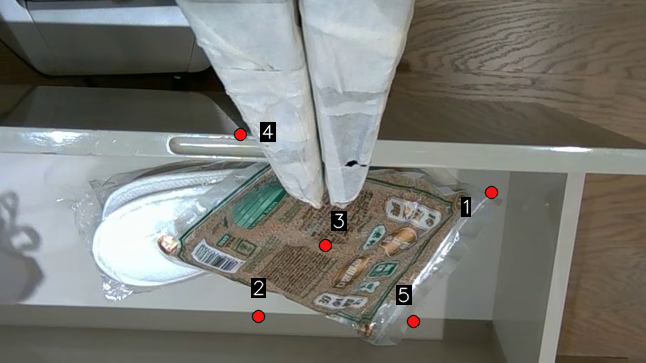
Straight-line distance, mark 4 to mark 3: 21 cm.
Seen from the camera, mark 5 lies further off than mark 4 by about 28 cm.
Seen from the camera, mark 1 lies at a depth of 55 cm.
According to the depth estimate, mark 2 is 63 cm from the camera.
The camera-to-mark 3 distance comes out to 51 cm.
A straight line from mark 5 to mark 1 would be 20 cm long.
